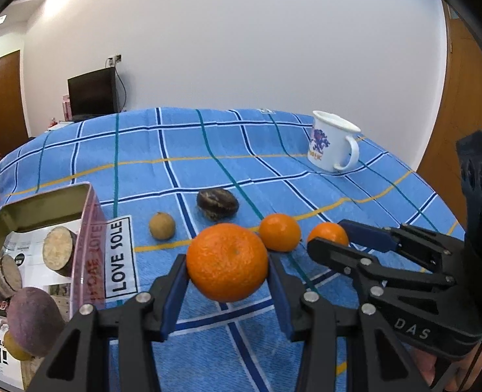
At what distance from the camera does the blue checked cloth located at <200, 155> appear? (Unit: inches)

12 inches

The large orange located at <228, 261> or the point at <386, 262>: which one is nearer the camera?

the large orange located at <228, 261>

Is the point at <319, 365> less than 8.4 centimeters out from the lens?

yep

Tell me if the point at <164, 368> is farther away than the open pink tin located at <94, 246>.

nope

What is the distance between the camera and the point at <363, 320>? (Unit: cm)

6 centimeters

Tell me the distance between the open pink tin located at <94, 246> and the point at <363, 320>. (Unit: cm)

18 centimeters

